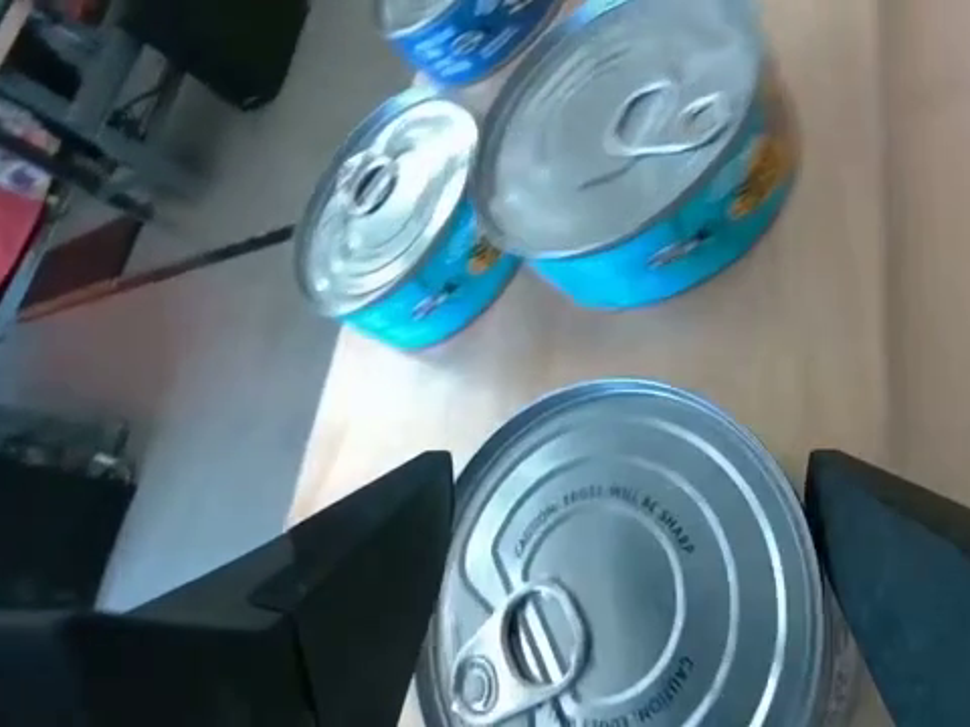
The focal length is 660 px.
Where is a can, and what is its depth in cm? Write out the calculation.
Position in the image: (401, 269)
Edges: (356, 328), (476, 127)
Span in the image = √((476 - 356)² + (328 - 127)²) = 234 px
Real span ≈ 7.2 cm
Distance = focal length · real span / span in the image = 660 · 7.2 / 234 = 20.3 cm
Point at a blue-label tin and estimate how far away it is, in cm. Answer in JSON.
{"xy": [639, 154], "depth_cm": 15.5}
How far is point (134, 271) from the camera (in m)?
3.038
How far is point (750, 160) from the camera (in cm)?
14.7
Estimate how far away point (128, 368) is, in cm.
262.2
